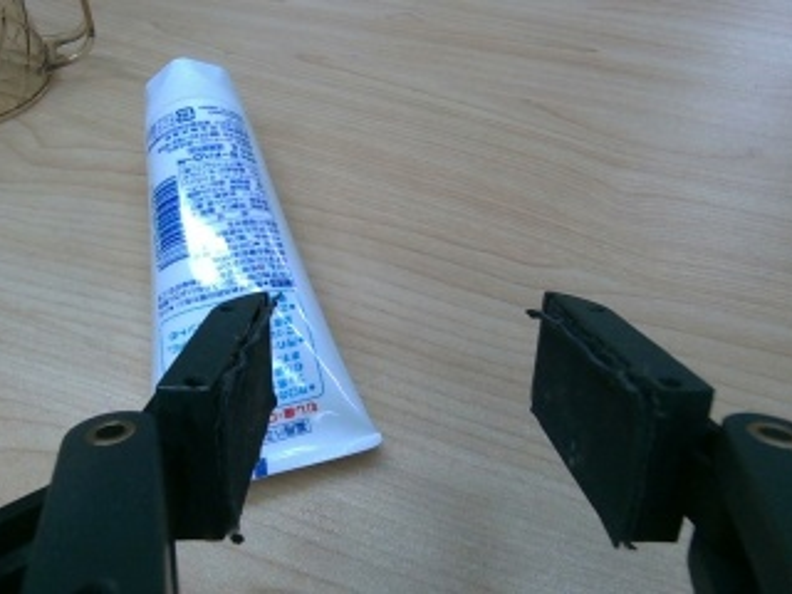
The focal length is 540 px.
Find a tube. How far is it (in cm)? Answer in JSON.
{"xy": [219, 236], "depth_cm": 15.9}
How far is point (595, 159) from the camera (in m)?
0.222
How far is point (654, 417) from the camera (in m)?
0.068
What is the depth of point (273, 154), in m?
0.228
